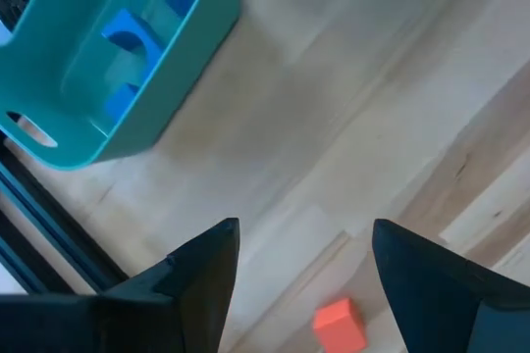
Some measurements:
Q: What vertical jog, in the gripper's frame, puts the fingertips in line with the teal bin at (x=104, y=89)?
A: It's 34 millimetres up in the gripper's frame.
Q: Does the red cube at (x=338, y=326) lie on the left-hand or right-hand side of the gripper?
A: Going by the photo, right.
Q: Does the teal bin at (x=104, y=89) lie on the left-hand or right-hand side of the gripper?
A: Going by the photo, left.
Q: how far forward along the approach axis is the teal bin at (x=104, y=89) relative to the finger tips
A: It's 207 millimetres.
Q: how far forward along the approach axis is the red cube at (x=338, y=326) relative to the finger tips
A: Still 90 millimetres.
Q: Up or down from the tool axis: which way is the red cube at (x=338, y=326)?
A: It's down.
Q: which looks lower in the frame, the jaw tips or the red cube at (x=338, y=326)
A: In the frame, the red cube at (x=338, y=326) appears lower than the jaw tips.
